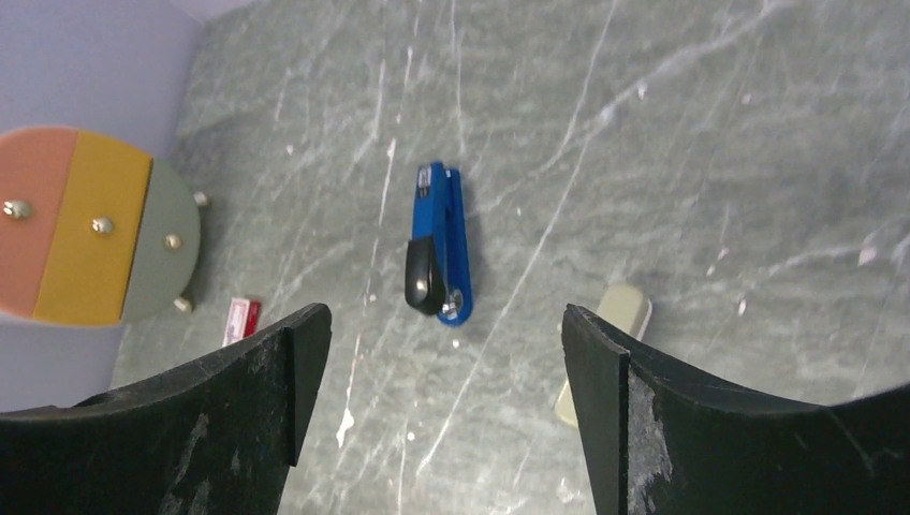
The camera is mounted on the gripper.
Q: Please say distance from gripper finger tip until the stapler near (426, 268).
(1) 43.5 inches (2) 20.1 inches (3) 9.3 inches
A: 3
